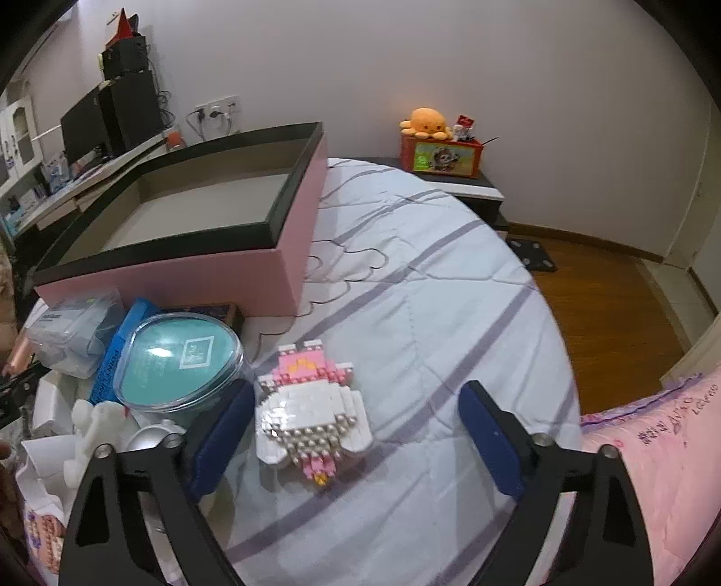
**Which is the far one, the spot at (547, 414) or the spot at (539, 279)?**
the spot at (539, 279)

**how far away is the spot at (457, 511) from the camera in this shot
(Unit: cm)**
8.3 centimetres

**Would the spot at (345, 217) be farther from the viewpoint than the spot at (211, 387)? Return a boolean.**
true

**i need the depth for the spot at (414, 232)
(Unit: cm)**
20.1 centimetres

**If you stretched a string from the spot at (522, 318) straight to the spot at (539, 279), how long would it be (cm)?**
136.5 centimetres

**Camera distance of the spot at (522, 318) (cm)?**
14.5 centimetres

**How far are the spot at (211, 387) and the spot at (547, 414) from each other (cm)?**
15.4 centimetres

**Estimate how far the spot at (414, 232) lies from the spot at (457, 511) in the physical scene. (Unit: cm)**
18.1 centimetres

